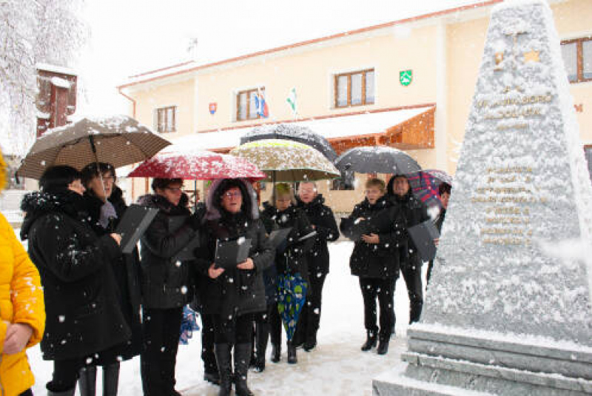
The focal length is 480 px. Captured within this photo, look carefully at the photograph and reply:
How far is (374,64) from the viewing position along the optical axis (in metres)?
14.8

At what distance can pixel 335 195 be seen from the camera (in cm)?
1573

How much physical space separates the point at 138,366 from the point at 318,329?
1.93 meters

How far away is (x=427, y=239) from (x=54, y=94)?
135 inches

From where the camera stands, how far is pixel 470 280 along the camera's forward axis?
2.83 m

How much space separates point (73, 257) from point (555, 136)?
276cm

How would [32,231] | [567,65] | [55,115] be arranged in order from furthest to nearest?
[567,65], [55,115], [32,231]

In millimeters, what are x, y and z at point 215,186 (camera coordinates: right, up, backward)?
(-618, 85, -3656)

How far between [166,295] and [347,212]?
12318 millimetres

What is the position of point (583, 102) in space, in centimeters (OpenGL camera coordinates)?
(728, 242, -1203)

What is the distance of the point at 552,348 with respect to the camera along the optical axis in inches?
97.3

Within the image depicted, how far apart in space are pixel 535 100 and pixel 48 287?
3.00 metres

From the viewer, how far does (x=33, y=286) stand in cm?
193

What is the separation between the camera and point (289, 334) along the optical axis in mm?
4359

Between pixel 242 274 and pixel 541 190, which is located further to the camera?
pixel 242 274

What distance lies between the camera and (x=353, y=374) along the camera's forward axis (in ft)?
13.5

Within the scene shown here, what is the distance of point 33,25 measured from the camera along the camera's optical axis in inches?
320

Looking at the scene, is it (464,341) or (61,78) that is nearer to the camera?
(464,341)

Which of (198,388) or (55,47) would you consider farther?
(55,47)

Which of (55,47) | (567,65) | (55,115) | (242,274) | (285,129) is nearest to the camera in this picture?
(242,274)

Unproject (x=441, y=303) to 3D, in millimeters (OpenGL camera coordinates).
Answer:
(891, -648, -2910)

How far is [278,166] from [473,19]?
1166 cm

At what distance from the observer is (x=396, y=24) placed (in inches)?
557
